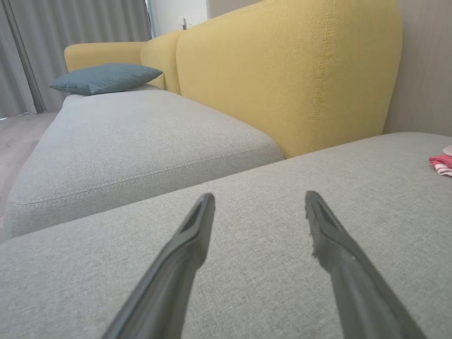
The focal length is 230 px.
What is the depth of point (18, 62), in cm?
234.7
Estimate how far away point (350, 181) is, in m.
0.280
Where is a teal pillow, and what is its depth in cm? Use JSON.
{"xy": [108, 78], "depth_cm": 125.0}
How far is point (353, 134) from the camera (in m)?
0.592
